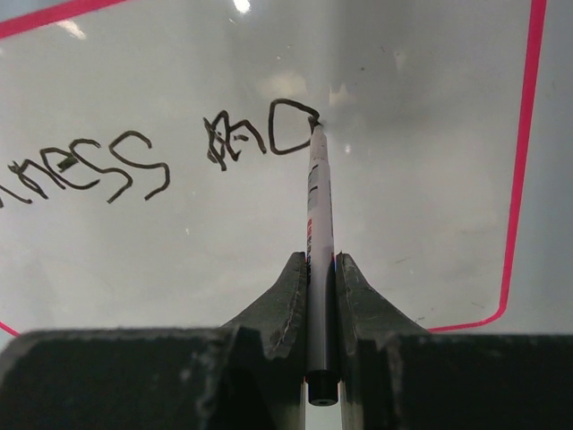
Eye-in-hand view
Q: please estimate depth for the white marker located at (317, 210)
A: about 0.157 metres
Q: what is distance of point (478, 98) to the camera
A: about 0.174 metres
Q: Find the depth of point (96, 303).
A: about 0.315 metres
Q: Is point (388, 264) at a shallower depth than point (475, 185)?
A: no
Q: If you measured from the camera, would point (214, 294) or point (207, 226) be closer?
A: point (207, 226)
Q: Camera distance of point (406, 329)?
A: about 0.076 metres
